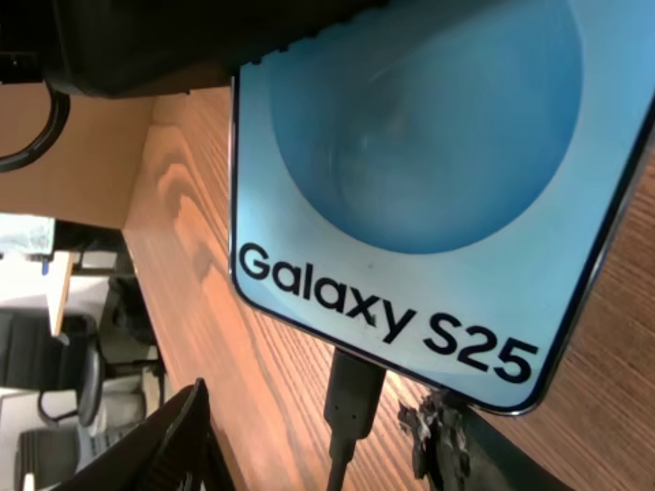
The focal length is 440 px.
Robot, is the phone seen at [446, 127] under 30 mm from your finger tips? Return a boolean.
false
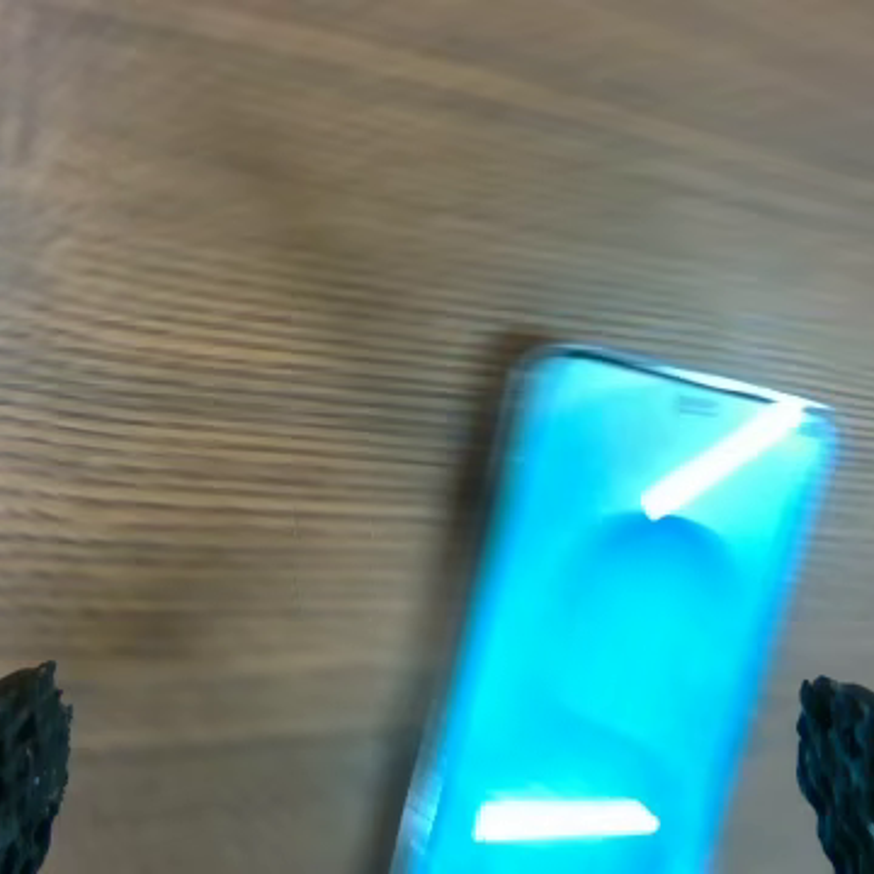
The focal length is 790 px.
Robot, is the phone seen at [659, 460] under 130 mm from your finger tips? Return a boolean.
true
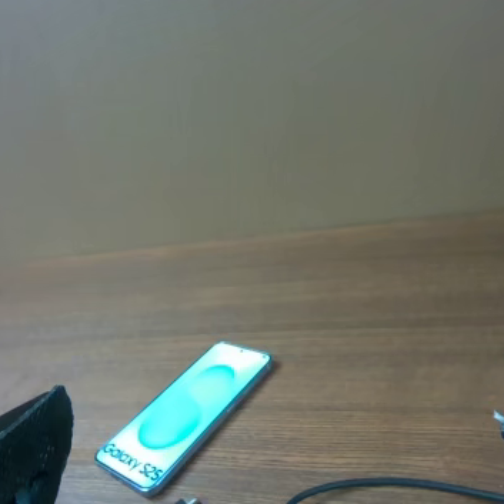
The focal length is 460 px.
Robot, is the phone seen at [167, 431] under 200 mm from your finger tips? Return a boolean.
false
